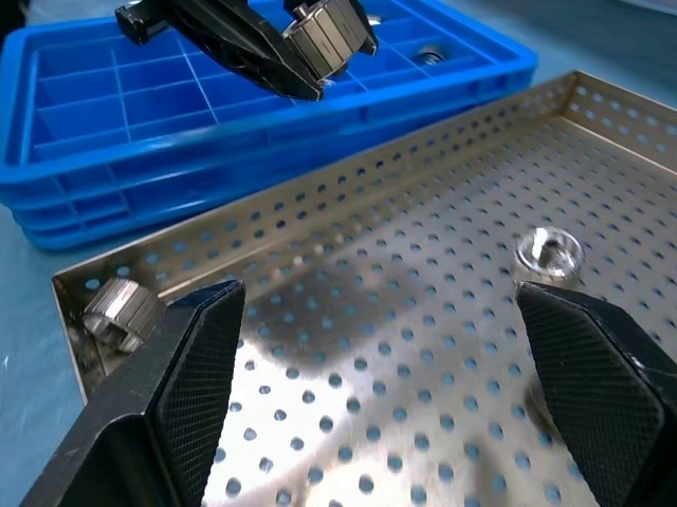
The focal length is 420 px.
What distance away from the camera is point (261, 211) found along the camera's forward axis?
0.756 feet

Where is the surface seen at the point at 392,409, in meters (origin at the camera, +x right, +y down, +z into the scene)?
(0.027, 0.069, 0.182)

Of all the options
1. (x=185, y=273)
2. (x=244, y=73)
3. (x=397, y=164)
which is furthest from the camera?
(x=397, y=164)

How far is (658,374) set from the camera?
62 millimetres

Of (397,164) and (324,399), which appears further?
(397,164)

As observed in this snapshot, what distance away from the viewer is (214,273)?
0.231 meters

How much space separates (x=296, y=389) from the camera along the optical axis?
18.8 centimetres

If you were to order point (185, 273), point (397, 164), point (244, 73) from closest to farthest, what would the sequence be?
point (244, 73)
point (185, 273)
point (397, 164)

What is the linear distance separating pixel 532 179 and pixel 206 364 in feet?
0.936

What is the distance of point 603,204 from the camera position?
10.89 inches

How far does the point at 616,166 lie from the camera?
0.996 ft

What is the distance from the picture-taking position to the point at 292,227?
0.827 ft

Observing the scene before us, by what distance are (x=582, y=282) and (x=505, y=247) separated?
46mm

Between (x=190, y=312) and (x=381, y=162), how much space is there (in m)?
0.209

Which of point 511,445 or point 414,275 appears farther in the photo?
point 414,275

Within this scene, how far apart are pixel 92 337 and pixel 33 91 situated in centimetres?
21.1

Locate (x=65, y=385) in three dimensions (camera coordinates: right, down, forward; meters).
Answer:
(-0.118, 0.059, 0.182)

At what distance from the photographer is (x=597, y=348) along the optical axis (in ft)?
0.235

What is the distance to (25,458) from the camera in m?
0.162

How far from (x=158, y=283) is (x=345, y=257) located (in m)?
0.103

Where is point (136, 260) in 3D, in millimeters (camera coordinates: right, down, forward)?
(-96, 4, 204)

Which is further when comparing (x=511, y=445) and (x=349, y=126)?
(x=349, y=126)

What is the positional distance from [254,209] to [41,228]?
11.5cm
